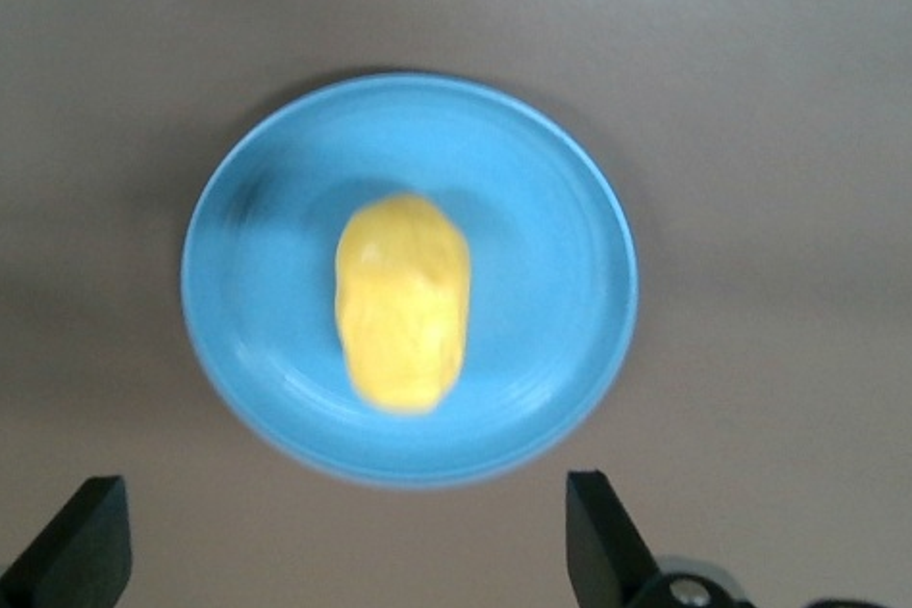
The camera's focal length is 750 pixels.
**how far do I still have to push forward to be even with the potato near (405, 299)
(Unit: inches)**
The forward distance from the fingertips along the tool axis to the potato near (405, 299) is 5.0 inches.

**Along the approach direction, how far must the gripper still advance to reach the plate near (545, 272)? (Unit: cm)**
The forward offset of the plate near (545, 272) from the gripper's fingertips along the gripper's axis is 17.0 centimetres.

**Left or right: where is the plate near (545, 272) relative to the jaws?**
From the hand's current position, the plate near (545, 272) is to the right.

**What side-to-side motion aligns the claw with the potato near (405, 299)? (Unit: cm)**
The sideways correction needed to align the end effector with the potato near (405, 299) is 1.5 centimetres to the right.

